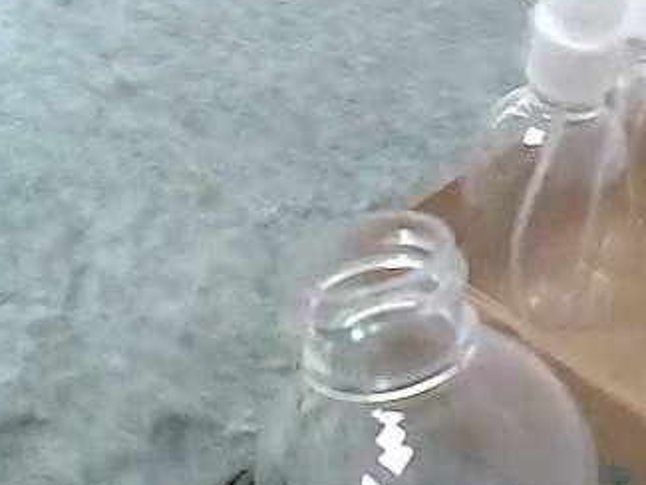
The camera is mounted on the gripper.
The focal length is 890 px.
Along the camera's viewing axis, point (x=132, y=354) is 0.275 metres out.
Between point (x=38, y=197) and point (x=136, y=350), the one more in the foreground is point (x=136, y=350).
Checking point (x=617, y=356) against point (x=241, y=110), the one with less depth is point (x=617, y=356).
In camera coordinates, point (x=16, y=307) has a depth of 0.287 metres.
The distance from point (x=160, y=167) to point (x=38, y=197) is 0.044 metres.
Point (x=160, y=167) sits 0.348 metres from the camera.
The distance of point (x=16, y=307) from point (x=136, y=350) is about 0.040 metres.
